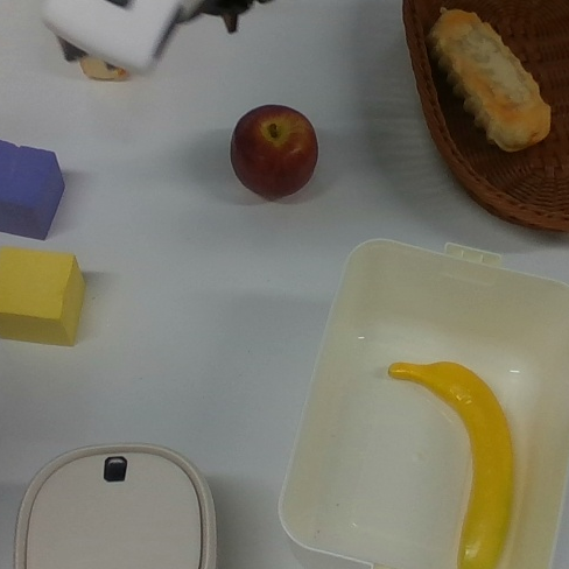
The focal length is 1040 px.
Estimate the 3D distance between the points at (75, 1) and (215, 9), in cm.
16.0
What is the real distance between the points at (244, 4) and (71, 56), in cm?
12.3
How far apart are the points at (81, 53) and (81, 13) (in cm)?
14.9
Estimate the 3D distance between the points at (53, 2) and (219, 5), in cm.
16.1
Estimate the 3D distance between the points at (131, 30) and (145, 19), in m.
0.010
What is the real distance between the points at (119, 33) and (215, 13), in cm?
16.0
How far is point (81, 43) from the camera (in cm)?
56.0
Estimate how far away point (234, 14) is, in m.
0.730
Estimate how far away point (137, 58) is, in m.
0.558
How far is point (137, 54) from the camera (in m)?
0.557
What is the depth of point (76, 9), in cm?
55.3
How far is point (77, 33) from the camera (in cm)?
55.6
